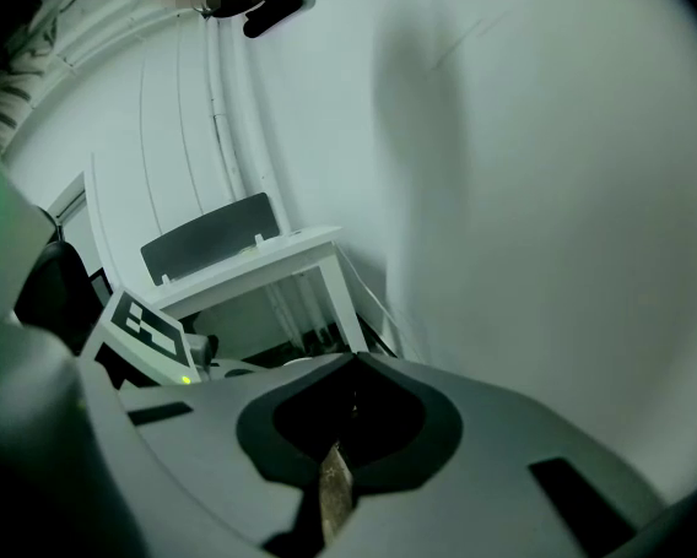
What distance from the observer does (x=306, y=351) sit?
123.8cm

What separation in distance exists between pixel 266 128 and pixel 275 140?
9.9cm

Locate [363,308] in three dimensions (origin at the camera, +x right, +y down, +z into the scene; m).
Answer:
(0.093, 0.181, 1.129)

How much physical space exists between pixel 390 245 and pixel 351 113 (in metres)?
0.389

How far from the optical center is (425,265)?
0.407 metres

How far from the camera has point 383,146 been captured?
0.351 m

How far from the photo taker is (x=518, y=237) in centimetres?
18.3

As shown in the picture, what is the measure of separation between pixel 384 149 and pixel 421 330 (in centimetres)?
51.5

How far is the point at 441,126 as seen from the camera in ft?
0.679

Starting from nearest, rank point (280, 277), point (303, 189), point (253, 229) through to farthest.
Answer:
1. point (280, 277)
2. point (253, 229)
3. point (303, 189)

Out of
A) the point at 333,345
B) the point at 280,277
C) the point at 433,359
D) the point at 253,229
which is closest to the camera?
the point at 280,277

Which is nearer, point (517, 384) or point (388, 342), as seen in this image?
point (517, 384)

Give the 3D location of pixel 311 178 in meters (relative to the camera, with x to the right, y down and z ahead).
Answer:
(-0.227, -0.589, 0.997)

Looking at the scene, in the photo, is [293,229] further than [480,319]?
Yes

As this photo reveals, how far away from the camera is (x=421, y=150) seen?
265 mm

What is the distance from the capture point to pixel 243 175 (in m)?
0.898

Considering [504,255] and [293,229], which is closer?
[504,255]

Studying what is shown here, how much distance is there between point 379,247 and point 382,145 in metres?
0.309

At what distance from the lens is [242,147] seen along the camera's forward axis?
0.846 metres

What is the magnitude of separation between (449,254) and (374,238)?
31.2cm

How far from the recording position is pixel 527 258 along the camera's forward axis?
0.182m

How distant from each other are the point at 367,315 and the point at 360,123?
96.7 centimetres

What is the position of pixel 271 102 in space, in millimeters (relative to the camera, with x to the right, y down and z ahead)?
(-488, -1060, 810)
